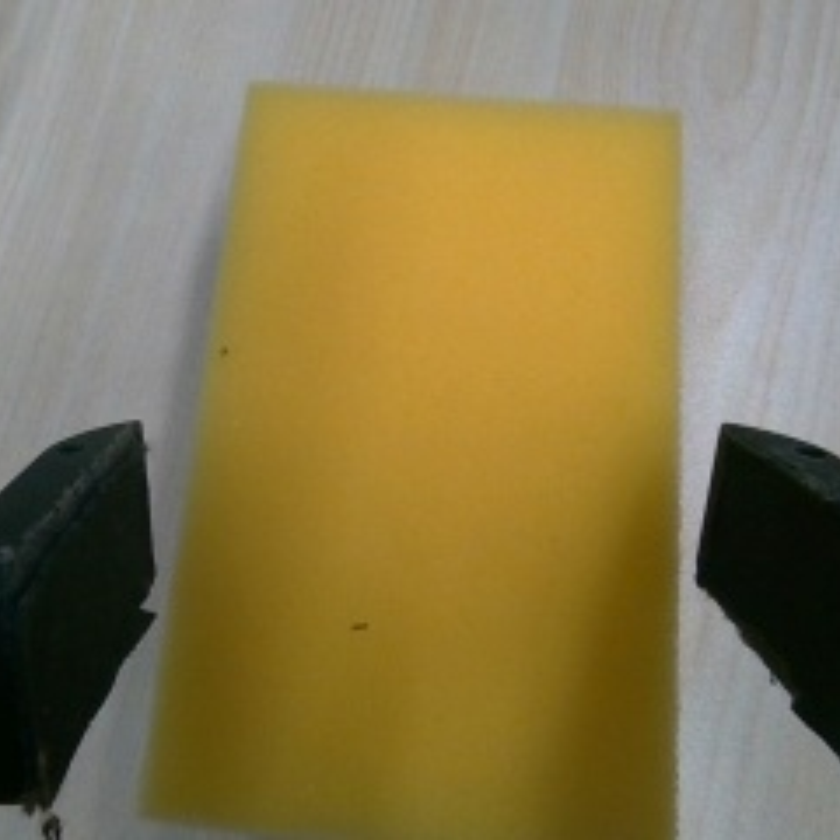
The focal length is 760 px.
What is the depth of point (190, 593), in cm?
10.4
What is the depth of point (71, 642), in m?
0.07
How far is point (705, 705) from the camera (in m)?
0.13
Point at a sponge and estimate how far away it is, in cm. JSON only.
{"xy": [432, 456], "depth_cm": 10.8}
